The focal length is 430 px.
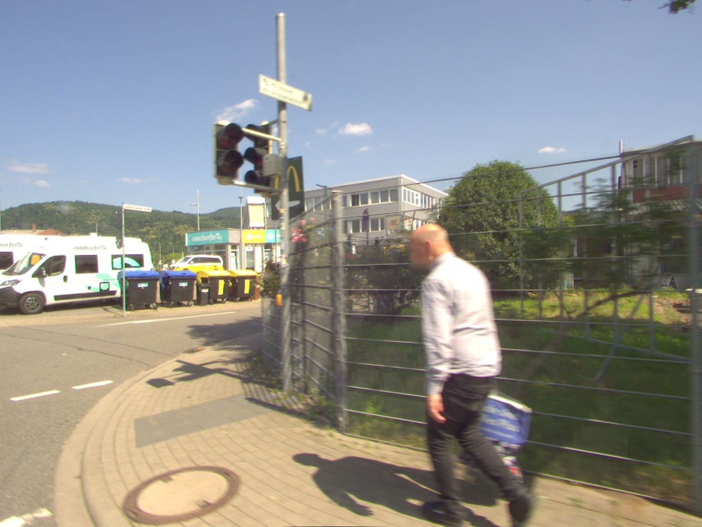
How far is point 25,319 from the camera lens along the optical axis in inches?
512

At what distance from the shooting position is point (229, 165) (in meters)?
4.48

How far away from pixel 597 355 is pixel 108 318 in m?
13.6

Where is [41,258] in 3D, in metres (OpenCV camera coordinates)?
(-11.01, -0.18, 14.82)

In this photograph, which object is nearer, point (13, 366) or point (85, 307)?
point (13, 366)

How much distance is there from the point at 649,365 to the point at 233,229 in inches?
1622

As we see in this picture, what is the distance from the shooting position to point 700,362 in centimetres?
533

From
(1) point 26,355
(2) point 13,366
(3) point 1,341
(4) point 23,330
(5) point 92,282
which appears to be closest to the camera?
(2) point 13,366

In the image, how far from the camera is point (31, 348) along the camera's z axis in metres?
8.10

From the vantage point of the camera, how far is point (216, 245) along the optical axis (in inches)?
1867

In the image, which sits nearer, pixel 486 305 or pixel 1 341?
pixel 486 305

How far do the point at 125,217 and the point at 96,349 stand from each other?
7.39 meters

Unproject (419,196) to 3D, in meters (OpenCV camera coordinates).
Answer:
(8.86, -8.36, 57.08)

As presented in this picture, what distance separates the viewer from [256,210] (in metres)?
63.3

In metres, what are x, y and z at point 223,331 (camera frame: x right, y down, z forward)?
(-3.26, 1.66, 10.86)

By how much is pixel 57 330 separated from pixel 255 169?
350 inches

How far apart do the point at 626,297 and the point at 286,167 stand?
145 inches

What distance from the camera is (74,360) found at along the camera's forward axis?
23.6 ft

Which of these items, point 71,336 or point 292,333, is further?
point 71,336

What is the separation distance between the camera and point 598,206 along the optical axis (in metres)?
2.96

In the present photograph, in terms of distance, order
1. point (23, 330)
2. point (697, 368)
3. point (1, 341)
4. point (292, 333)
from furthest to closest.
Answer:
point (23, 330) > point (1, 341) > point (697, 368) > point (292, 333)

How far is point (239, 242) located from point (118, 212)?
29597mm

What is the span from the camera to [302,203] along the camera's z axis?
338 inches
